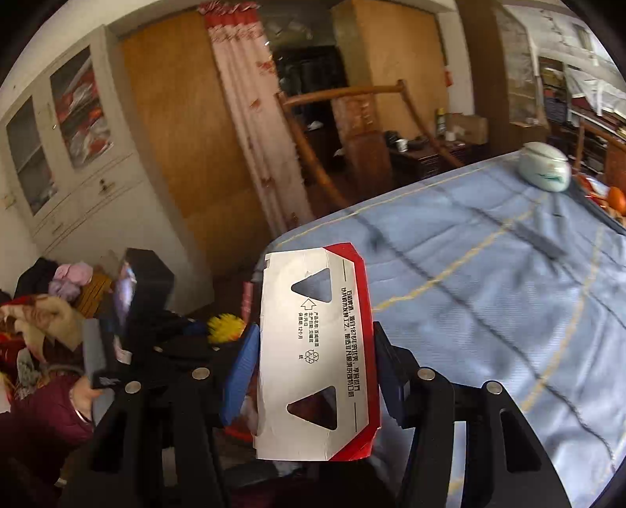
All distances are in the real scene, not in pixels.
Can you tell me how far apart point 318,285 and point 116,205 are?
122.9 centimetres

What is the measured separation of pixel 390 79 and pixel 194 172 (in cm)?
167.5

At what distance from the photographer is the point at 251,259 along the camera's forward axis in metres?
1.805

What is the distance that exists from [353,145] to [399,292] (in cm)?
72.8

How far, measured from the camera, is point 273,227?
1758mm

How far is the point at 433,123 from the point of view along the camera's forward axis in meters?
1.928

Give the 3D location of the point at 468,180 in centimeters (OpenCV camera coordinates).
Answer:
(29.4, -14.5, 37.9)

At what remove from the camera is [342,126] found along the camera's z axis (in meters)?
0.763

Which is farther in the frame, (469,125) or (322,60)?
(322,60)

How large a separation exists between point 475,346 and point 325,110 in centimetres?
369.4

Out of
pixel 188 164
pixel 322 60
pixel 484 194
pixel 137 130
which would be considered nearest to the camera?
pixel 484 194

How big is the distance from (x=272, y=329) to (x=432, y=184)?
38.1cm

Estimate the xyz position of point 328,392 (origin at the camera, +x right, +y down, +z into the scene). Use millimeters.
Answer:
(7, 64, 100)

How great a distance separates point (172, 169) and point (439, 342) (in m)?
1.591

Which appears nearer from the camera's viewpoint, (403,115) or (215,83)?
(215,83)

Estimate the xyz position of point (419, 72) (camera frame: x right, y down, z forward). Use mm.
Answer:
(952, -1667, 1592)

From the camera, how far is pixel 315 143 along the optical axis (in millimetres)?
3110

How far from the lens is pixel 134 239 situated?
99.5 centimetres

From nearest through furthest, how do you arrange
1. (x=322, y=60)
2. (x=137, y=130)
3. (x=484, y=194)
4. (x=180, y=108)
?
(x=484, y=194), (x=137, y=130), (x=180, y=108), (x=322, y=60)

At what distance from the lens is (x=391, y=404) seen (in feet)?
0.245

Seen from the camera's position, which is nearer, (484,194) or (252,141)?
(484,194)

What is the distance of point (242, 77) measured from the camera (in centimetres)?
115.6

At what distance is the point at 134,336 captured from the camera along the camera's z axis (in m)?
0.137
